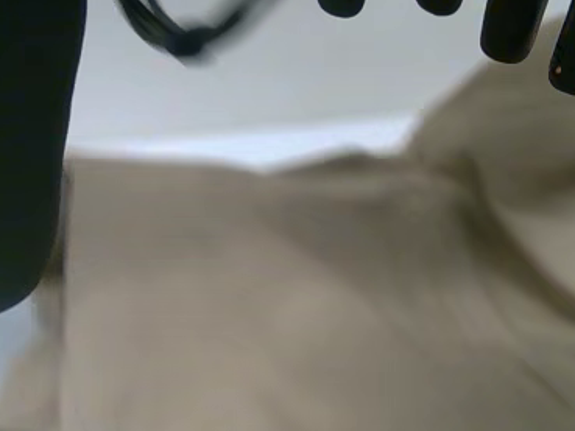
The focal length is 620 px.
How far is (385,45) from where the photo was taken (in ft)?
2.075

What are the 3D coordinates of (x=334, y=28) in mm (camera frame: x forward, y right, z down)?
(616, 47, -187)

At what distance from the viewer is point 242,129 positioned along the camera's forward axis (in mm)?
642

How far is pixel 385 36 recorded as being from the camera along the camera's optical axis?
0.629 m

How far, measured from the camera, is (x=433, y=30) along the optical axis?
2.091ft

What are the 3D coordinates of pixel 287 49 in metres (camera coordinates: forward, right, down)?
(0.616, 0.001, -0.166)

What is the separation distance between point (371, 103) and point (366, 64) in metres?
0.041

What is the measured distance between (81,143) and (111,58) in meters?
0.088

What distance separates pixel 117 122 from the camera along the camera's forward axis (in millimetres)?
608

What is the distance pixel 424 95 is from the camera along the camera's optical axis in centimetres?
66.1

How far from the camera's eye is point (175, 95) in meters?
0.612

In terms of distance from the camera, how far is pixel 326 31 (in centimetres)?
61.7

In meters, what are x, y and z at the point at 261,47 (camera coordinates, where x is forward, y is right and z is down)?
(0.611, -0.025, -0.166)

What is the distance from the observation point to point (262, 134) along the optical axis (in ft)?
2.069
